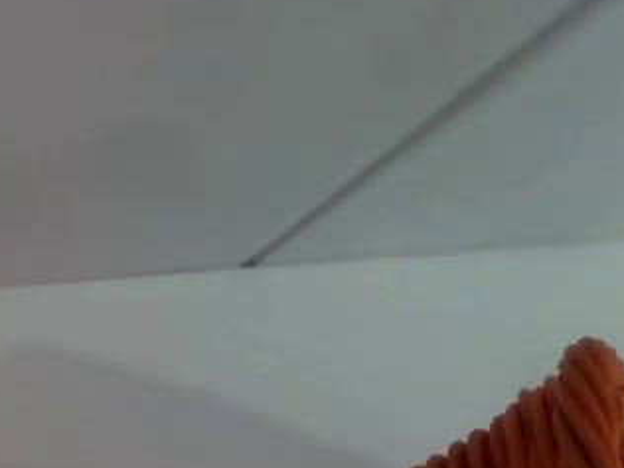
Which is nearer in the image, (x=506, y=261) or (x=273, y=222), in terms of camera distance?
(x=273, y=222)

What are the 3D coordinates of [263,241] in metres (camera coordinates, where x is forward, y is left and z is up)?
(0.422, 0.017, -0.003)

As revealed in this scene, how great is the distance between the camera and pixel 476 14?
0.332m

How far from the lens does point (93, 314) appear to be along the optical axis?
38.6cm

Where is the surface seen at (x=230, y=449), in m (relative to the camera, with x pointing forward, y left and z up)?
(0.395, 0.027, -0.070)

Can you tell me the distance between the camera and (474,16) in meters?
0.332

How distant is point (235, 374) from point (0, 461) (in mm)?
96

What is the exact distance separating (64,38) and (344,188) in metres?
0.161

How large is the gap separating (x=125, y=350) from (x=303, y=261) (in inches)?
3.72

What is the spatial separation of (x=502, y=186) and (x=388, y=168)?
0.270 ft

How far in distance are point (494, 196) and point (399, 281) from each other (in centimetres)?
5.3

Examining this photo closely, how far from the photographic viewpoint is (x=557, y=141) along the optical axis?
454 mm

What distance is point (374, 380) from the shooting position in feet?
1.500

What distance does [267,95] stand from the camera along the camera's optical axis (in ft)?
1.068

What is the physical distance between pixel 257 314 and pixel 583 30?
0.152 metres

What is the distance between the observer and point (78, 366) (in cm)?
37.2

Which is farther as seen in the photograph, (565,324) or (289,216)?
(565,324)

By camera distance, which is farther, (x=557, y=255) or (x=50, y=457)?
(x=557, y=255)

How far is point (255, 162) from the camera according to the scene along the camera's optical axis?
0.362 m

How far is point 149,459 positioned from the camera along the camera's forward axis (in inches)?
14.63

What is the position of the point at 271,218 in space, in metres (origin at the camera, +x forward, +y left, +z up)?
(0.406, 0.014, 0.005)
